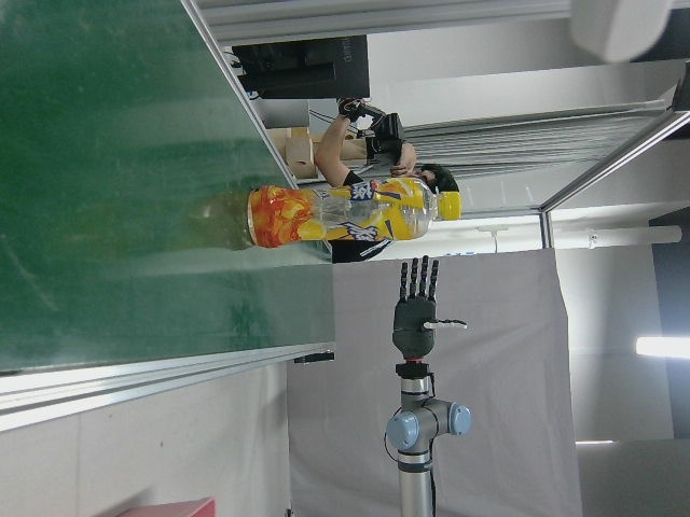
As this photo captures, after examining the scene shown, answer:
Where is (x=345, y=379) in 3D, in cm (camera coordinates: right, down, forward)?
(-0.3, 40.3, 164.6)

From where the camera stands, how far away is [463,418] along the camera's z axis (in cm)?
117.2

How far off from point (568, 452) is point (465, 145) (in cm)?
189.0

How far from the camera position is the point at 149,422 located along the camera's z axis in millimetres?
702

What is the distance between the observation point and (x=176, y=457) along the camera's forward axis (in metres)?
0.777

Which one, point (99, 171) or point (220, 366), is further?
point (220, 366)

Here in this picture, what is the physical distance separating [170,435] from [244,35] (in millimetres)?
585

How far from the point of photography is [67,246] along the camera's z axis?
8.31 inches

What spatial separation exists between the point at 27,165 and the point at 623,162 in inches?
49.90

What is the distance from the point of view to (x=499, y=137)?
9.433ft

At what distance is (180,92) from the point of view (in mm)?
353

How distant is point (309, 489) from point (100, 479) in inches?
45.89

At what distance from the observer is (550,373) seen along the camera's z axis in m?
1.618

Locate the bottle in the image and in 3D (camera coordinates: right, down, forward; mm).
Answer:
(372, 211), at (29, -52, 557)

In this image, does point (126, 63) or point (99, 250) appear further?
point (126, 63)

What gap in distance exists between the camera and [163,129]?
1.046 feet

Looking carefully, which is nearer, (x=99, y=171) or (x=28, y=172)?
(x=28, y=172)

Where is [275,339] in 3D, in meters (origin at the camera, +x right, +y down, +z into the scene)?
(-0.089, 0.103, 0.626)
